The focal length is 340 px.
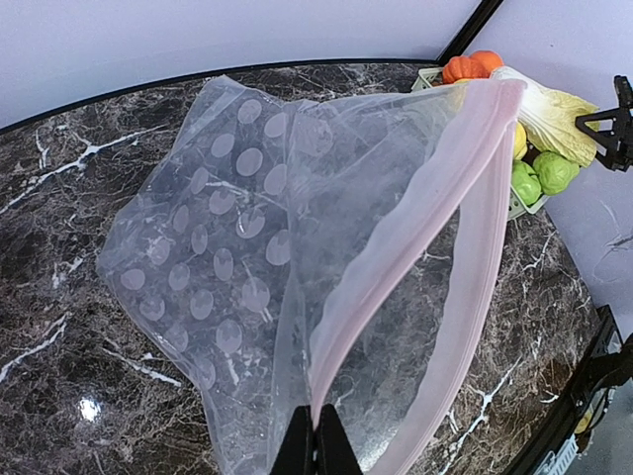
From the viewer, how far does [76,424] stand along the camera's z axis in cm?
23.5

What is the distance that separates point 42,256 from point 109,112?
21.2 centimetres

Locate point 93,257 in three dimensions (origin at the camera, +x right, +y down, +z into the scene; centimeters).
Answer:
(-22.4, 2.0, 30.6)

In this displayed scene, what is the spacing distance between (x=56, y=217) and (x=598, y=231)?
0.954 meters

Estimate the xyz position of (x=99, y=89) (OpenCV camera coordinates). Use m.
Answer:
(-0.301, -0.216, 0.394)

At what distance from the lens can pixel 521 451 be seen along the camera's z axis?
1.164 feet

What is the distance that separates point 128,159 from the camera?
1.190 feet

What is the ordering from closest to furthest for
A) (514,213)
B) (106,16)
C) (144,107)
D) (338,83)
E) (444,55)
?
(106,16), (144,107), (514,213), (338,83), (444,55)

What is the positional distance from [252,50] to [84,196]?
345 millimetres

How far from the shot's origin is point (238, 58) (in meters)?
0.492

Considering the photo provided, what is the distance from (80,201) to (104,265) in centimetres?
8.7

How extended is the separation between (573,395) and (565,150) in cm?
40.9

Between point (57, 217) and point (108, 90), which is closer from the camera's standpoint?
point (57, 217)

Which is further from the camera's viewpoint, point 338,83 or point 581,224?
point 581,224

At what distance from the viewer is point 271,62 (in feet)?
1.750

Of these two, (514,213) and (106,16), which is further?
(514,213)

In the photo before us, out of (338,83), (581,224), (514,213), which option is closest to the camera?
(514,213)

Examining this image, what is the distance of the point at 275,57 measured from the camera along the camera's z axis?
1.731ft

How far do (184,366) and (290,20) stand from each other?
19.97 inches

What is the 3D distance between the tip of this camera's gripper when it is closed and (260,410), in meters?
0.221

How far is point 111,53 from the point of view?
1.176 feet

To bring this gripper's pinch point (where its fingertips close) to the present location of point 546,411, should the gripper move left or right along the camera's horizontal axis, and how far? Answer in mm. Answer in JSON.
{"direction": "right", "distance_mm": 374}

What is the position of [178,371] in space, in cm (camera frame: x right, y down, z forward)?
(-12.3, 12.6, 29.1)

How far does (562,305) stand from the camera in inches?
19.75

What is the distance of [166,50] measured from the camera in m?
0.407

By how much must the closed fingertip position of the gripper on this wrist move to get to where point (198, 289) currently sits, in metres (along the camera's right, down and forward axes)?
(-0.107, -0.006, 0.218)

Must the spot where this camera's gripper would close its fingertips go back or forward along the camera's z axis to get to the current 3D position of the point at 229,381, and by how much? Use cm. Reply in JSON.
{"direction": "forward", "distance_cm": 19.5}
